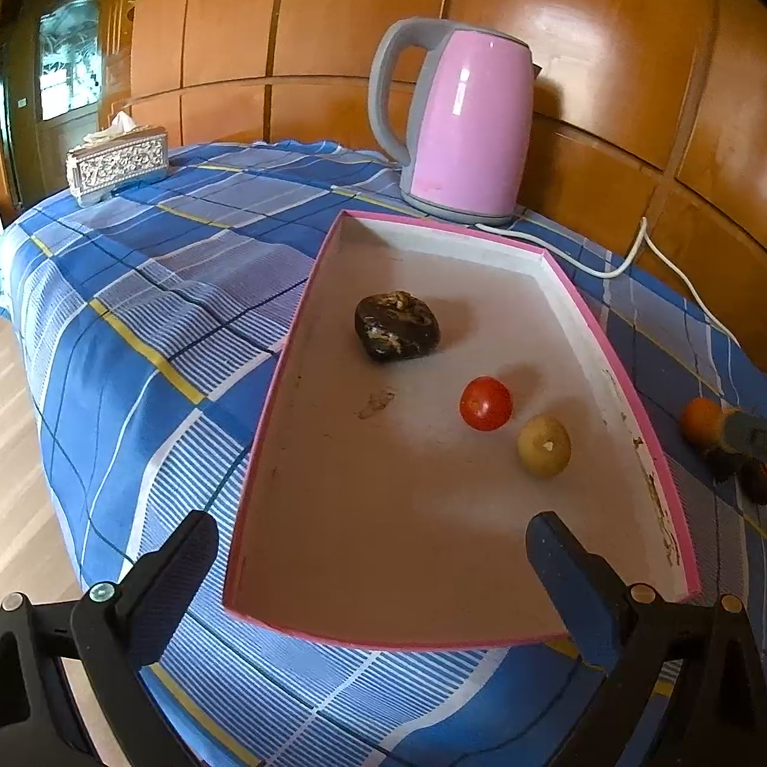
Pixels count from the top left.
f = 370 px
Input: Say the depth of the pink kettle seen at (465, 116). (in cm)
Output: About 29.1 cm
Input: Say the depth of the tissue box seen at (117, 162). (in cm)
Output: About 38.2 cm
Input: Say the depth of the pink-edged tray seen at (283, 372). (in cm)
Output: About 15.5 cm
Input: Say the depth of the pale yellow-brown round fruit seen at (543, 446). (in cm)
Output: About 15.2 cm
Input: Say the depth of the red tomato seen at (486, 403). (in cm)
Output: About 16.3 cm
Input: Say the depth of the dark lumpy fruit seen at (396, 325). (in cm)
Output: About 19.0 cm
